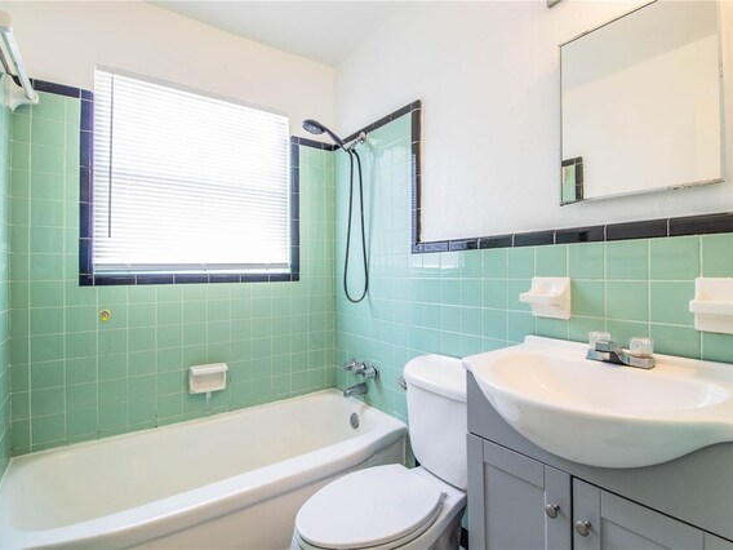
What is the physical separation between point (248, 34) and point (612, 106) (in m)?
1.94

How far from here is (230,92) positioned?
2103 mm

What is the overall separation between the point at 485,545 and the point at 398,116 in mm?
1791

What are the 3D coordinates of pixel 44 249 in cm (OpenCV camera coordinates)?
(-139, -11, 165)

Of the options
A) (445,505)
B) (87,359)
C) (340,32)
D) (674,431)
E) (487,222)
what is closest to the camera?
(674,431)

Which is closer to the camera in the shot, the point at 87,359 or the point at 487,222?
the point at 487,222

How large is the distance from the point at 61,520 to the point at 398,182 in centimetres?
204

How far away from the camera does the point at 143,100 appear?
190 cm

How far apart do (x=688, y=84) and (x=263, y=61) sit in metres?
2.09

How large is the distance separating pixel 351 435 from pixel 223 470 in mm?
683

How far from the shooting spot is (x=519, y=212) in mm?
1321

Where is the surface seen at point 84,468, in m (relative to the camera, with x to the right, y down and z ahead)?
(-1.23, 0.85, 1.66)

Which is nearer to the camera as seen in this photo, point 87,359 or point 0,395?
point 0,395

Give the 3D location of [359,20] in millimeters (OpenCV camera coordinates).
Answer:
(-33, -1362, 1949)

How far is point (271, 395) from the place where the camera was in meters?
2.19

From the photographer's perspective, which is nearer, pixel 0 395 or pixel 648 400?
pixel 648 400

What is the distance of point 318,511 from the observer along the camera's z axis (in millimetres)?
1149

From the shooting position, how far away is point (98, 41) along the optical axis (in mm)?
1777

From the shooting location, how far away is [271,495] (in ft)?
4.45

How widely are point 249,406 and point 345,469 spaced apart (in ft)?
2.75

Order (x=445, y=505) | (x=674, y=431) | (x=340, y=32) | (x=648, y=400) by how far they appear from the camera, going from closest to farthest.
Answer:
(x=674, y=431)
(x=648, y=400)
(x=445, y=505)
(x=340, y=32)

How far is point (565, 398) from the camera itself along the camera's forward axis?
101cm

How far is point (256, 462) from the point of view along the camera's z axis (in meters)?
2.03
